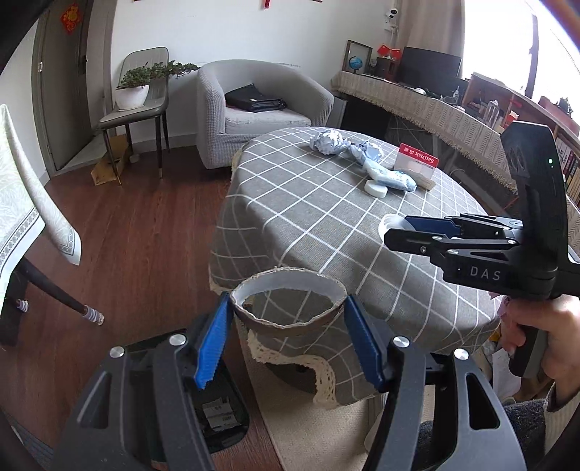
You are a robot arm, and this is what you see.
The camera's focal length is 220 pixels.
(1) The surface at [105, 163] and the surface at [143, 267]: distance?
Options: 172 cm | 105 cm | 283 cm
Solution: 105 cm
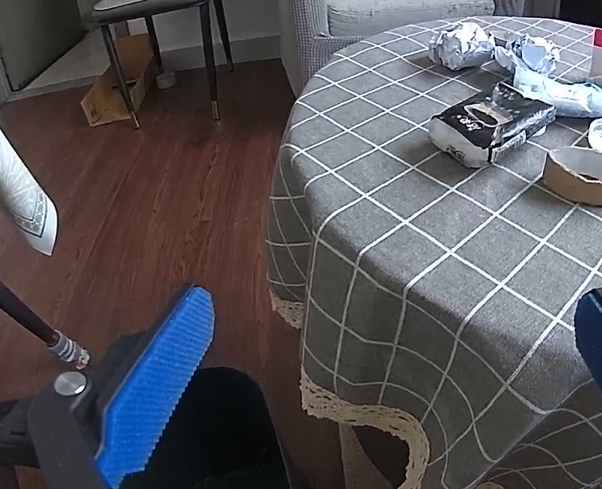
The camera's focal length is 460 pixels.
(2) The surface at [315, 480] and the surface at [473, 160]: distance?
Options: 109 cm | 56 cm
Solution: 56 cm
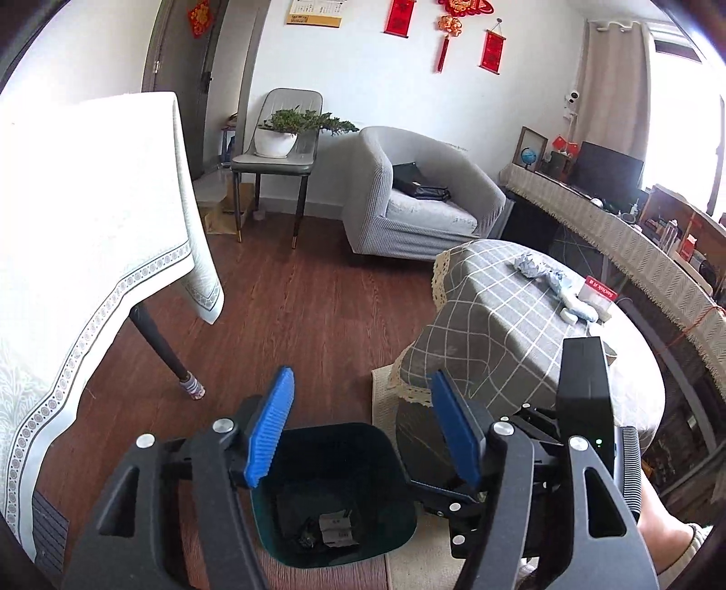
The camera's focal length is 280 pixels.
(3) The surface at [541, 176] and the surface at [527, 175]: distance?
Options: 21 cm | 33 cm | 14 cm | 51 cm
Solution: 14 cm
